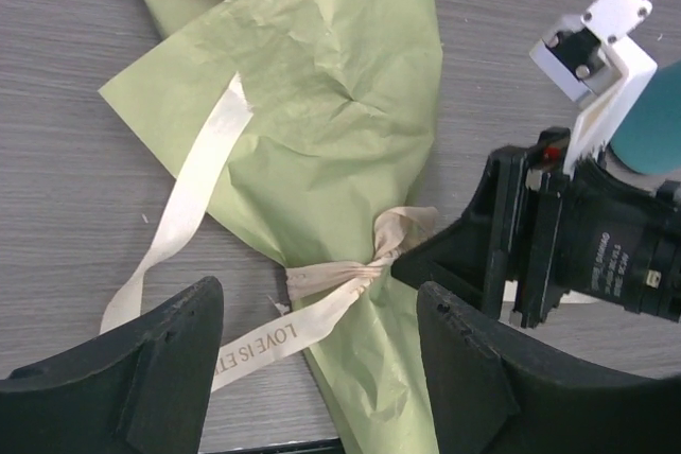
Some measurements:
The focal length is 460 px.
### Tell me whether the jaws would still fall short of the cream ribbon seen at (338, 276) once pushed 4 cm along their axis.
Yes

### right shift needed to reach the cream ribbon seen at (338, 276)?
Yes

